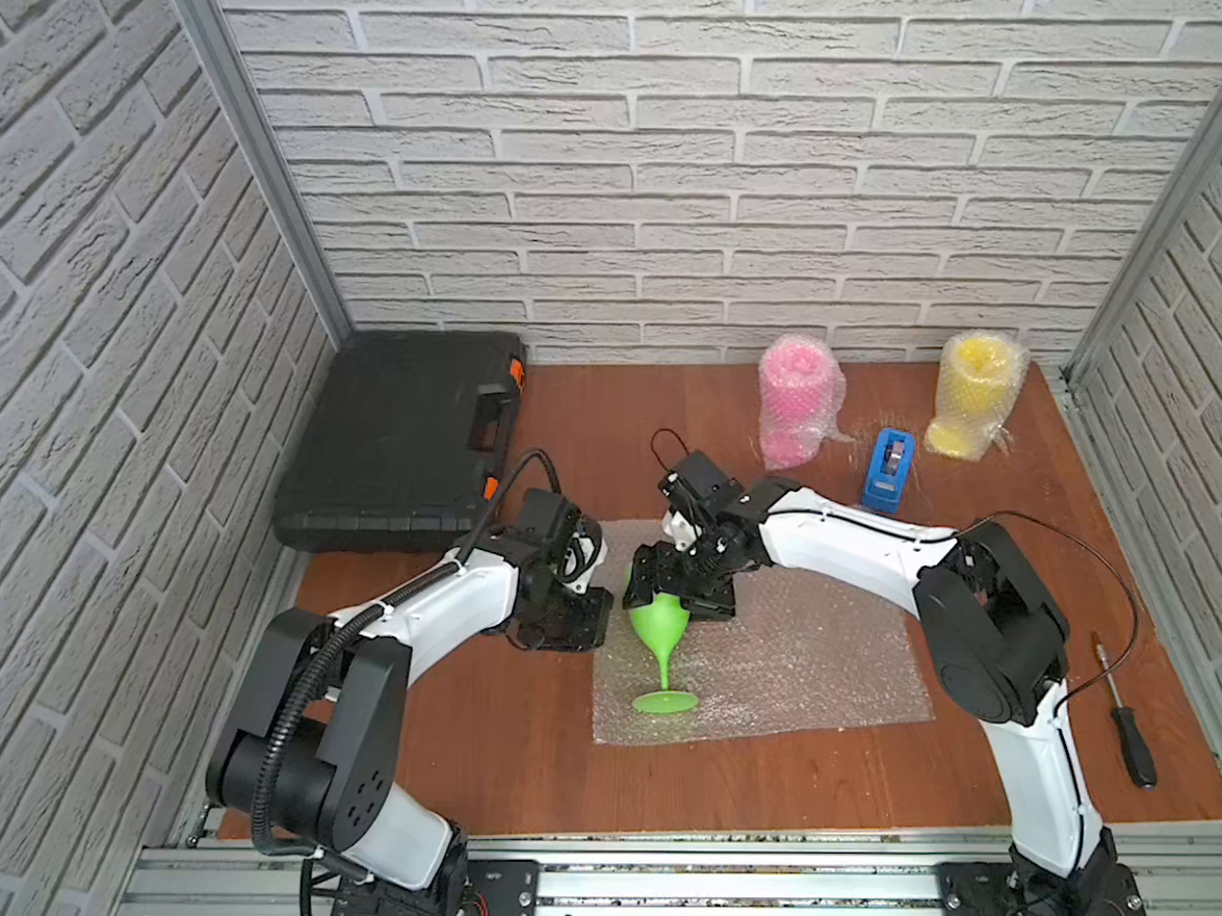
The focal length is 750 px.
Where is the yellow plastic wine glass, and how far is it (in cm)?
(973, 390), 99.2 cm
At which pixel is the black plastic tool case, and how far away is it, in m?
(398, 446), 1.030 m
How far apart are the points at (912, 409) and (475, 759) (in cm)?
79.3
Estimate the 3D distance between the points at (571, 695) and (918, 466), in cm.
58.9
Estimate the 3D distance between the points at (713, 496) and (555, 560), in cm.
17.8
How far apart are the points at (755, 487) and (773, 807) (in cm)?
36.2
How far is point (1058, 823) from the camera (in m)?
0.619
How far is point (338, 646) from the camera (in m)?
0.459
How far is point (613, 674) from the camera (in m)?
0.890
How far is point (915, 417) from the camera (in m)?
1.170
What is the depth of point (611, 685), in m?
0.873
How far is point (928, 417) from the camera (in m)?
1.150
